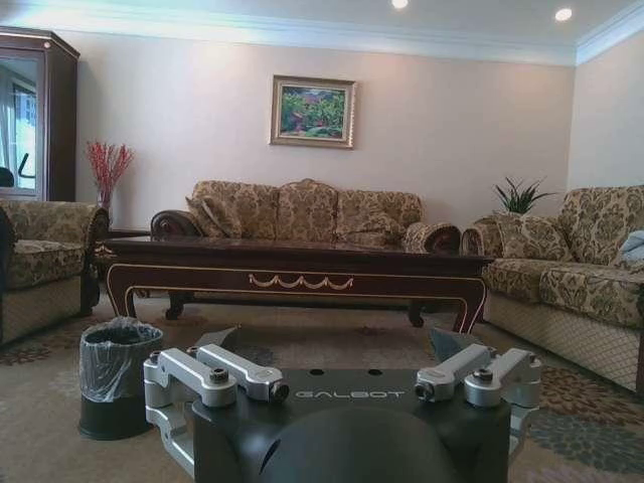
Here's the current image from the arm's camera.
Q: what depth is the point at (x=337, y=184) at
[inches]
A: 149.0 in
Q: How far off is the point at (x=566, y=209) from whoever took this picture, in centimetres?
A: 264.1 cm
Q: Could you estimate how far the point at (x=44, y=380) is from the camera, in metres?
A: 1.418 m
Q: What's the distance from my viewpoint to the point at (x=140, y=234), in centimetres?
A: 286.0 cm
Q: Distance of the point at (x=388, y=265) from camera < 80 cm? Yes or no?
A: no
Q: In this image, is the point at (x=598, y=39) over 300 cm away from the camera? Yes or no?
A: yes
